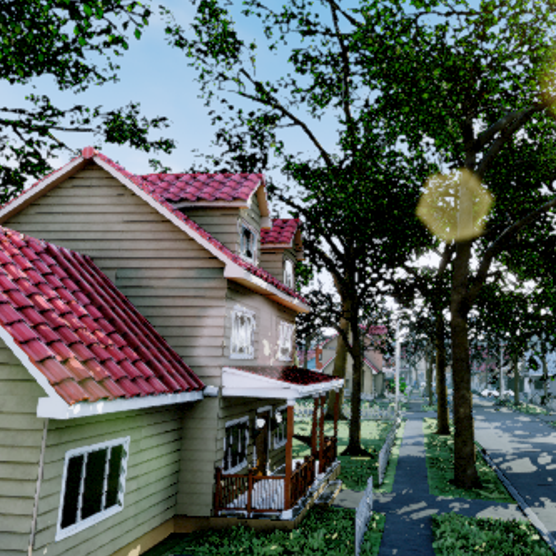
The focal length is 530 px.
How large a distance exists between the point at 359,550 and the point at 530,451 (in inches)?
740

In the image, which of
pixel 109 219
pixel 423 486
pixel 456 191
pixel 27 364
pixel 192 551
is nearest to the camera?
pixel 27 364

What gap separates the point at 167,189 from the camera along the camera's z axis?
1589 cm

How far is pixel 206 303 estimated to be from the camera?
14.2 meters

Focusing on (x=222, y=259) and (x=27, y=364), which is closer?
(x=27, y=364)

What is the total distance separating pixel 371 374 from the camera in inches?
2534

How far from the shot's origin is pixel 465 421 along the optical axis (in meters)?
18.3

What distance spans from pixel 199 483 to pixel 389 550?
4.76m

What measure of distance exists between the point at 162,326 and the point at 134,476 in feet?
12.9

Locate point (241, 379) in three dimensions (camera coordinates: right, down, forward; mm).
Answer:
(-803, 2525, 13666)

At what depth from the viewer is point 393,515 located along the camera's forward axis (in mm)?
14732

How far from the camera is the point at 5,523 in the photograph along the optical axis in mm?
9022

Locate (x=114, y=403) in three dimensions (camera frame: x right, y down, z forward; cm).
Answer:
(-275, 218, 1000)

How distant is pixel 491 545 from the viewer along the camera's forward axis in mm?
12035

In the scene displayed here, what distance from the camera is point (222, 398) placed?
13914 millimetres

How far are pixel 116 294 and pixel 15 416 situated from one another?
546cm

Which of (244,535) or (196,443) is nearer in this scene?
(244,535)

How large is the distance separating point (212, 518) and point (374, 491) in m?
6.39

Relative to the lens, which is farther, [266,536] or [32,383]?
[266,536]

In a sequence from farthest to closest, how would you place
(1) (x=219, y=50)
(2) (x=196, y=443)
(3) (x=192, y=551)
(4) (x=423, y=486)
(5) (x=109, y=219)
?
(1) (x=219, y=50) → (4) (x=423, y=486) → (5) (x=109, y=219) → (2) (x=196, y=443) → (3) (x=192, y=551)

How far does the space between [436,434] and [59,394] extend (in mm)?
28065

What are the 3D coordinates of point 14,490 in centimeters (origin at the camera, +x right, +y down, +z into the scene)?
(-394, 325, 908)

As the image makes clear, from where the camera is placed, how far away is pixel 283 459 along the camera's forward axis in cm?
1987
